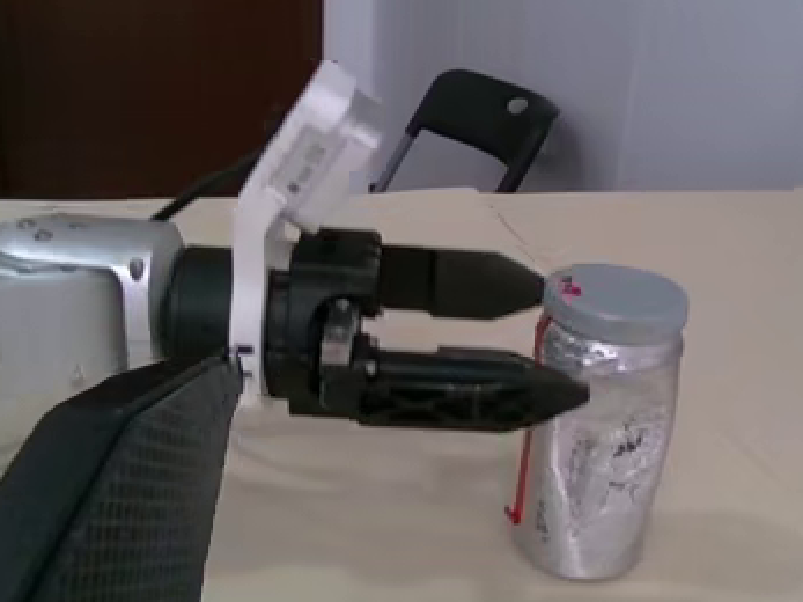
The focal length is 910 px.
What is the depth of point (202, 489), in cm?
8.9
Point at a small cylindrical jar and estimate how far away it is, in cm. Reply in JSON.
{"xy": [614, 320], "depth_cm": 29.3}
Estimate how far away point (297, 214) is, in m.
0.271
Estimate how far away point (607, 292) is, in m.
0.306
